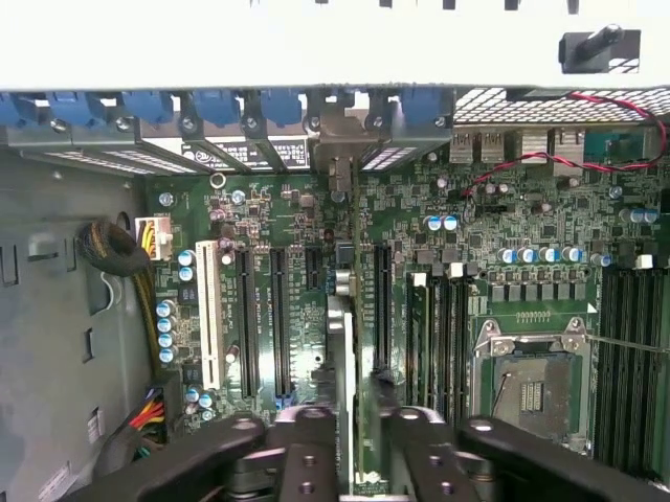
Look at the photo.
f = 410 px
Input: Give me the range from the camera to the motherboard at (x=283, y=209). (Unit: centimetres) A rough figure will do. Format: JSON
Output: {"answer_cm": 24}
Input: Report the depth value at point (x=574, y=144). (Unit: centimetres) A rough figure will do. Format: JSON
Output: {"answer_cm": 22}
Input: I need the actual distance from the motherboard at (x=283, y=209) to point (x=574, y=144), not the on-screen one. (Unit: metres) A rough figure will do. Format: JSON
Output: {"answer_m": 0.16}
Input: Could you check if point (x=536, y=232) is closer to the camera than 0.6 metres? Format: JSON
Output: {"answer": true}
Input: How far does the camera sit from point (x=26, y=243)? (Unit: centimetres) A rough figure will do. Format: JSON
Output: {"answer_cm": 15}
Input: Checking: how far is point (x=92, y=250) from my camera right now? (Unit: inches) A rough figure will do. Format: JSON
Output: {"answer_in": 7}
